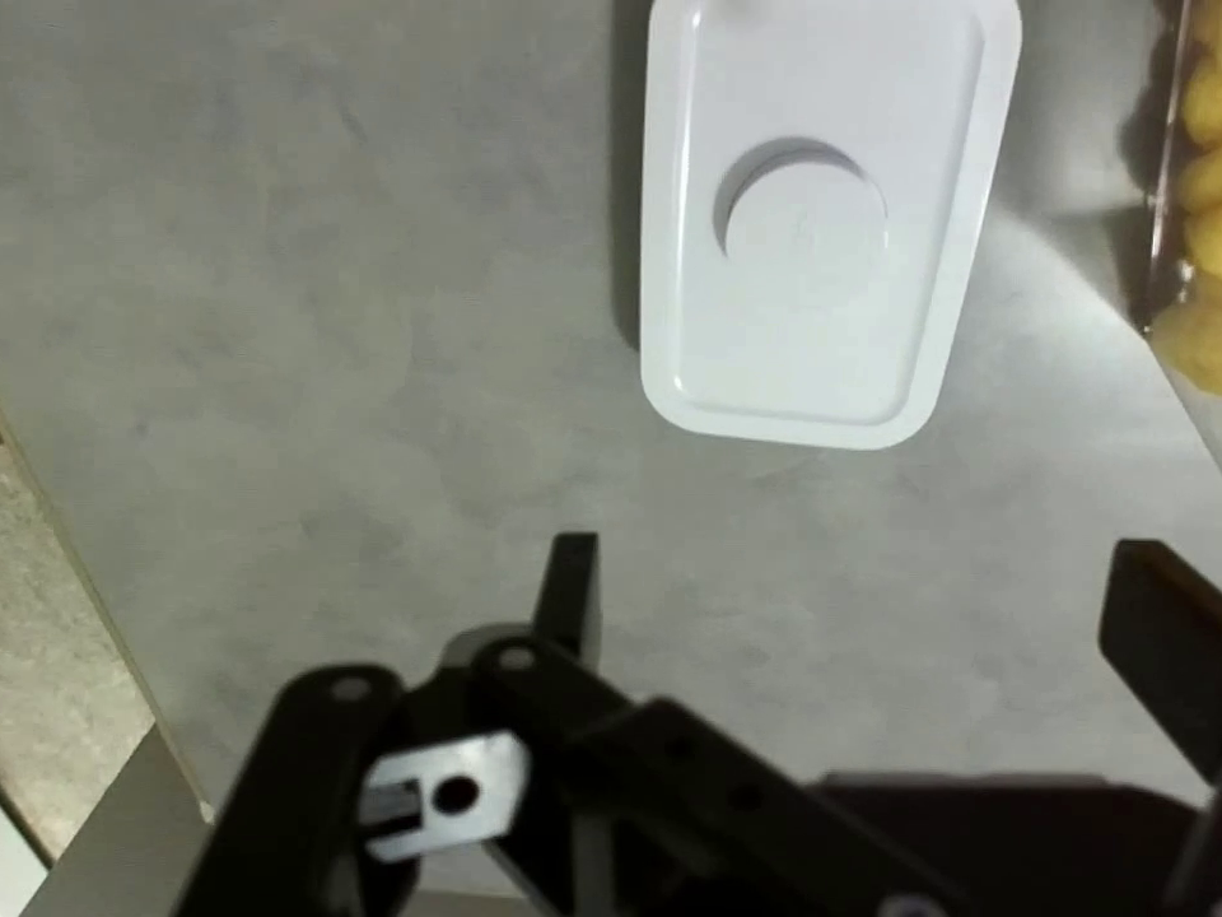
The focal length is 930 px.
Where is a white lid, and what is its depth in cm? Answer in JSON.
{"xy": [822, 99], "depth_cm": 30.7}
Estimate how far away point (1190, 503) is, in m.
0.379
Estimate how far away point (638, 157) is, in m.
0.328
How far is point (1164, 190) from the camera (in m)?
0.309
